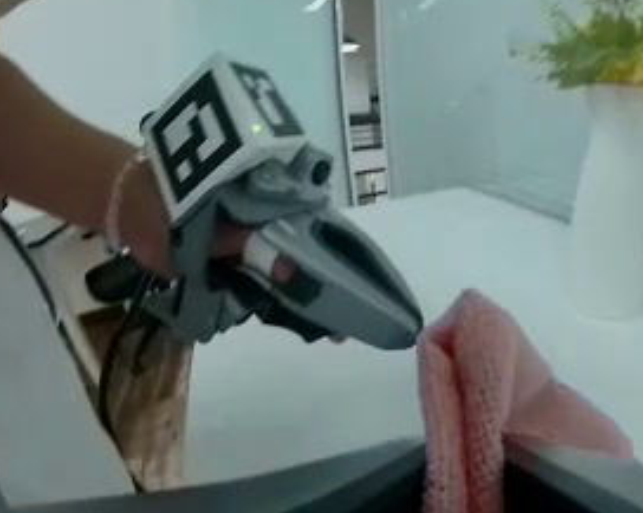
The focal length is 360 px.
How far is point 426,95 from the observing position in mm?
995

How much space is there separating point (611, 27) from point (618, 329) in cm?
30.1

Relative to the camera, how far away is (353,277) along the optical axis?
0.657 feet

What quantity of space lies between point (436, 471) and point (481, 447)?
0.046ft

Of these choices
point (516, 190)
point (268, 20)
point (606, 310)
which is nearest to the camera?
point (606, 310)

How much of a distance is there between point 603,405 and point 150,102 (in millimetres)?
2496

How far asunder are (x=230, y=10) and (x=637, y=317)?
7.815ft

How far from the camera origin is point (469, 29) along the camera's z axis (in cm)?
71.4

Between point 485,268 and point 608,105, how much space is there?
284 mm

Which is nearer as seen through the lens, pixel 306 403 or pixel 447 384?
pixel 447 384

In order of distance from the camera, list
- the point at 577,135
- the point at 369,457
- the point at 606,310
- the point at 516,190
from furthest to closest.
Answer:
1. the point at 516,190
2. the point at 577,135
3. the point at 606,310
4. the point at 369,457

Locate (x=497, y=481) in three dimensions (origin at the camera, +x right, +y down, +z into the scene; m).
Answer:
(0.042, 0.062, 0.078)

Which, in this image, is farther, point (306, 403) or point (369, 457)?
point (306, 403)

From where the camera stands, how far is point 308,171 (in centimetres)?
22.8

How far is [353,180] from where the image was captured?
7.777 ft

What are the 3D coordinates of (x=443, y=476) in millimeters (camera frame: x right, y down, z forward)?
(29, 60, 84)

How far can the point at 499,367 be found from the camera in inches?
3.53

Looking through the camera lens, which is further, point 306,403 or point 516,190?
point 516,190

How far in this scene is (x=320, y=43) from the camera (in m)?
2.02

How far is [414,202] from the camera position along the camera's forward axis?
84.4cm

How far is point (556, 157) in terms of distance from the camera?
0.55 m

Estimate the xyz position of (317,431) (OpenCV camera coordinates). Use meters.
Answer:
(-0.010, 0.144, 0.291)

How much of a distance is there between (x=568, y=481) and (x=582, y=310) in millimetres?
339
